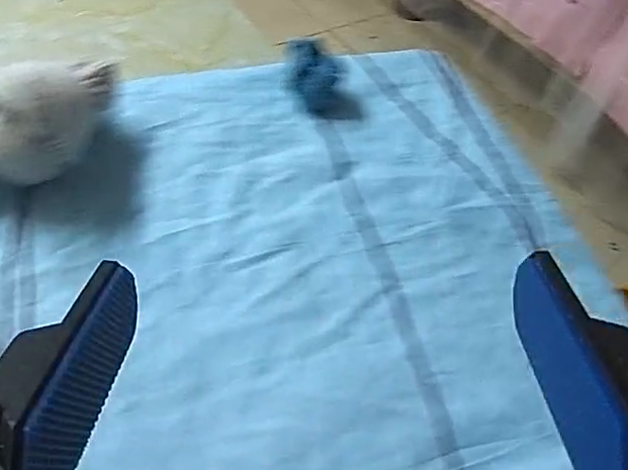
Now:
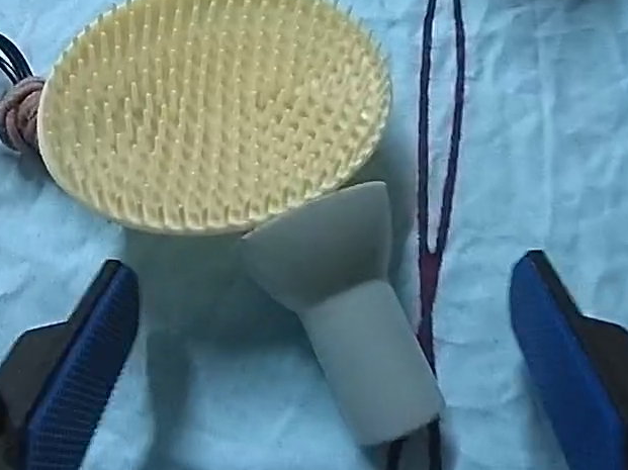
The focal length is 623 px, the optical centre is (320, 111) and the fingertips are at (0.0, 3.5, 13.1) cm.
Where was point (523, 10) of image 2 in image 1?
[70, 249]
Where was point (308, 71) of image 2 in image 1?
out of view
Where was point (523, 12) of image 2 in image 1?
[70, 250]
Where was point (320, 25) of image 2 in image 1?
out of view
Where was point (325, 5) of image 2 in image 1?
out of view
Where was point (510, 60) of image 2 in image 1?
[58, 285]
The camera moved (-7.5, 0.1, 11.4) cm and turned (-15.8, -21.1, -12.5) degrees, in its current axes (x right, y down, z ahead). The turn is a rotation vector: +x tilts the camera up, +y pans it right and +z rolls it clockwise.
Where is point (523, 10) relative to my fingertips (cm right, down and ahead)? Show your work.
Same point in image 1: (70, 249)
Lens distortion: too large to triangulate
Depth by eye ≈ 17.7 cm
Right of the camera ≈ 6.1 cm
Down from the camera ≈ -3.0 cm
From the fingertips = (right, down, depth) - fingertips = (6.1, -3.0, 17.7) - (0.0, 3.5, 13.1) = (6.1, -6.5, 4.6) cm
Is that point where the fingertips would close? no
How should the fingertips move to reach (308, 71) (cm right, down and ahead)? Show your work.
Same point in image 1: out of view, so can't triangulate
Depth by eye ≈ 13.9 cm
Right of the camera = (x - centre x) · depth / focal length = (308 - 320) · 13.9 / 623 = -0.3 cm
Down from the camera = (y - centre y) · depth / focal length = (71 - 111) · 13.9 / 623 = -0.9 cm
From the fingertips = (right, down, depth) - fingertips = (-0.3, -0.9, 13.9) - (0.0, 3.5, 13.1) = (-0.3, -4.4, 0.8) cm
Is that point where the fingertips would close? no
